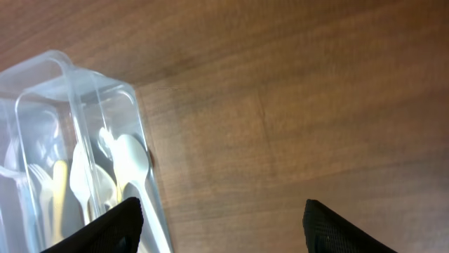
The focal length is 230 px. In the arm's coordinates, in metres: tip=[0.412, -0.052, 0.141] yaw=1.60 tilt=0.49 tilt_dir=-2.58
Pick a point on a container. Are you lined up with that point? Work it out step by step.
Container: at (38, 211)
Where the gripper would land: (260, 157)
Offset right in the image: about -0.334 m
Offset up in the image: about -0.098 m
Image right, in the arm's axes = (cos(yaw), sin(yaw)) = (cos(1.60), sin(1.60)) = (-0.029, 1.000)
Image up, in the arm's axes = (-sin(yaw), cos(yaw)) = (-1.000, -0.029)
Move = offset right * image right + offset up * image up = -0.334 * (-0.029, 1.000) + (-0.098) * (-1.000, -0.029) = (0.108, -0.331) m
New position = tip + move = (0.412, -0.052) + (0.108, -0.331) = (0.520, -0.383) m
Distance to move = sqrt(0.108^2 + (-0.331)^2) = 0.348 m
Lined up (within 0.02 m)? 0.348 >= 0.02, so no
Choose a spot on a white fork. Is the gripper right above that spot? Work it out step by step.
White fork: at (45, 181)
Where the gripper would land: (260, 157)
Offset right in the image: about -0.317 m
Offset up in the image: about -0.052 m
Image right, in the arm's axes = (cos(yaw), sin(yaw)) = (cos(1.60), sin(1.60)) = (-0.029, 1.000)
Image up, in the arm's axes = (-sin(yaw), cos(yaw)) = (-1.000, -0.029)
Move = offset right * image right + offset up * image up = -0.317 * (-0.029, 1.000) + (-0.052) * (-1.000, -0.029) = (0.061, -0.315) m
New position = tip + move = (0.412, -0.052) + (0.061, -0.315) = (0.473, -0.367) m
Distance to move = sqrt(0.061^2 + (-0.315)^2) = 0.321 m
Lined up (within 0.02 m)? 0.321 >= 0.02, so no
